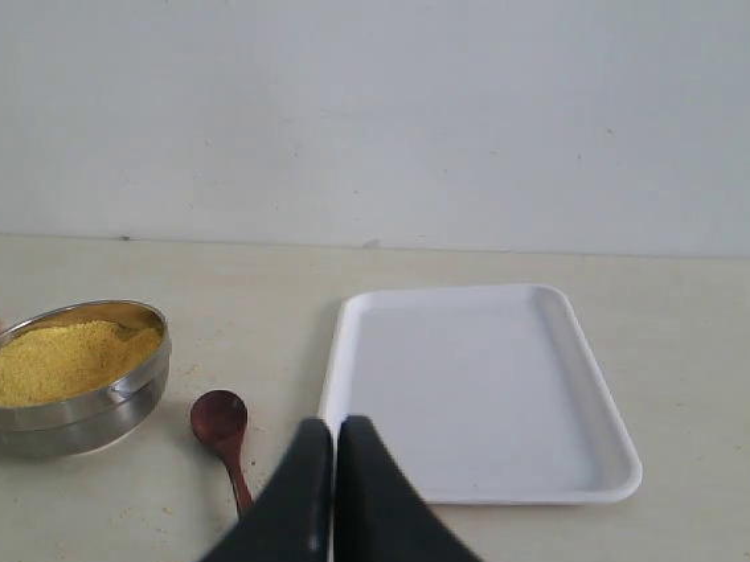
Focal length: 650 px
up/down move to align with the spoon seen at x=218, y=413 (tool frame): Down 17.3 cm.
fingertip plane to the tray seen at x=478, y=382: 32.6 cm.
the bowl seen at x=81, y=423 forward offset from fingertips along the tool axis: 26.2 cm.
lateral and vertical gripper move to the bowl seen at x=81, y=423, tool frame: Left 16.0 cm, then down 15.4 cm.
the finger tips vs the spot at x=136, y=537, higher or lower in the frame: Higher.
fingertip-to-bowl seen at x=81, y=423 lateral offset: Left 16.0 cm.
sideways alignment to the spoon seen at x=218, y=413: Left 8.1 cm.
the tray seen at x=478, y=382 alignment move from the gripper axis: Right 10.8 cm, then down 16.2 cm.
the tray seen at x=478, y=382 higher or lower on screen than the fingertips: Higher.
